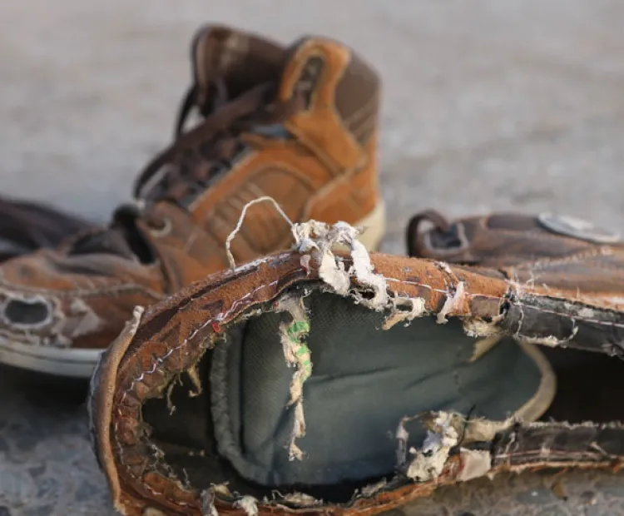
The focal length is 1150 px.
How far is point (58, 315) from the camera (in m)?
0.608
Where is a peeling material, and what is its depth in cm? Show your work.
Position in the image: (443, 444)
Edges: (397, 455), (512, 424)
Span in pixels = √((512 - 397)² + (455 - 424)²) = 119 px
Actual span ≈ 5.4 cm
Distance from the camera = focal length · actual span / span in pixels = 1150 · 5.4 / 119 = 52.2 cm
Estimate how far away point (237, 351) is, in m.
0.526
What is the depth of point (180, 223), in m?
0.661
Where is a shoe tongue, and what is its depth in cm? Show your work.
Position in the image: (234, 59)
Edges: (191, 56), (282, 63)
Span in pixels = √((282 - 191)² + (63 - 56)²) = 91 px
Actual span ≈ 5.6 cm
Distance from the camera = focal length · actual span / span in pixels = 1150 · 5.6 / 91 = 70.8 cm
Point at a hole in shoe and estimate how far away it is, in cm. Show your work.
Position in the image: (333, 398)
Edges: (153, 431), (546, 361)
Span in pixels = √((546 - 153)² + (431 - 361)²) = 399 px
Actual span ≈ 18.8 cm
Distance from the camera = focal length · actual span / span in pixels = 1150 · 18.8 / 399 = 54.2 cm
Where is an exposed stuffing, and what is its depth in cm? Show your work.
Position in the image: (297, 361)
Edges: (294, 296), (299, 459)
Span in pixels = √((299 - 294)² + (459 - 296)²) = 163 px
Actual span ≈ 6.8 cm
Distance from the camera = focal length · actual span / span in pixels = 1150 · 6.8 / 163 = 48.0 cm
